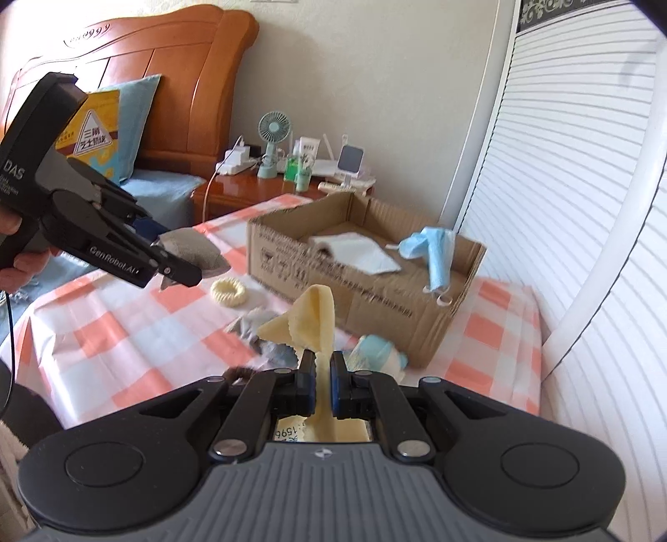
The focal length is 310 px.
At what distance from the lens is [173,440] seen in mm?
54

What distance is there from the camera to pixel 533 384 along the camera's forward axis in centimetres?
30.9

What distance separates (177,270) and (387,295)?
7.36 inches

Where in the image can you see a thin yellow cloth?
[314, 319]

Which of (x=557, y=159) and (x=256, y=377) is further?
(x=557, y=159)

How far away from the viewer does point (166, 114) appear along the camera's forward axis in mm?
836

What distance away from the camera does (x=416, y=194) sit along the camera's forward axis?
1079 millimetres

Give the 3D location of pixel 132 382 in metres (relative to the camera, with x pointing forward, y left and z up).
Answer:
(0.239, 0.176, -0.089)

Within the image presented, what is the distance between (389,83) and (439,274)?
32.82 inches

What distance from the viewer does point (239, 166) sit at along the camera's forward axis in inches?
35.37

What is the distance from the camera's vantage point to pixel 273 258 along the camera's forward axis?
35.8 centimetres

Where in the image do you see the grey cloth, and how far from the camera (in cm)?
(195,251), 23.9 cm

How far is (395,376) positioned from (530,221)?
1.749 feet

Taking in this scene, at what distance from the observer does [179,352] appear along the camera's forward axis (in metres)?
0.282

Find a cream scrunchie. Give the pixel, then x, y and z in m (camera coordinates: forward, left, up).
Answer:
(228, 292), at (0.366, 0.115, -0.009)

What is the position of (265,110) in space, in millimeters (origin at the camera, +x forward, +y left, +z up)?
(985, 209, 633)

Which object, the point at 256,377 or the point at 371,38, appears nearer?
the point at 256,377

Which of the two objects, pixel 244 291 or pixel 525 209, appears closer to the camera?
pixel 244 291

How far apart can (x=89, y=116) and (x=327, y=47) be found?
2.543ft

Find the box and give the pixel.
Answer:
(376,301)

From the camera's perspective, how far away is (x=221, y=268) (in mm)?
252
